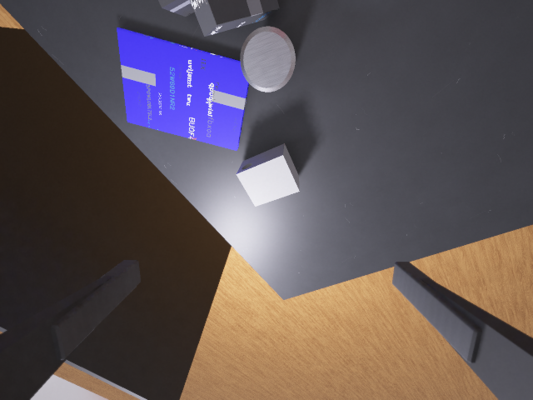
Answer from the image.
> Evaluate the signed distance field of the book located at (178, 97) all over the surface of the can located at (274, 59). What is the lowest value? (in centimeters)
1
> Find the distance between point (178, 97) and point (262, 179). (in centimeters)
19
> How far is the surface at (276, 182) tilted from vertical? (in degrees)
90
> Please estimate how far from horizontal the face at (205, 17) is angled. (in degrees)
44
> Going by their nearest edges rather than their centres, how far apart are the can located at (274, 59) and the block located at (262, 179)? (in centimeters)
10
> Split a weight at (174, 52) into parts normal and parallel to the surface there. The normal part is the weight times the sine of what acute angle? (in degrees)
90
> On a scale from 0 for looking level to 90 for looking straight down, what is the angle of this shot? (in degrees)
57
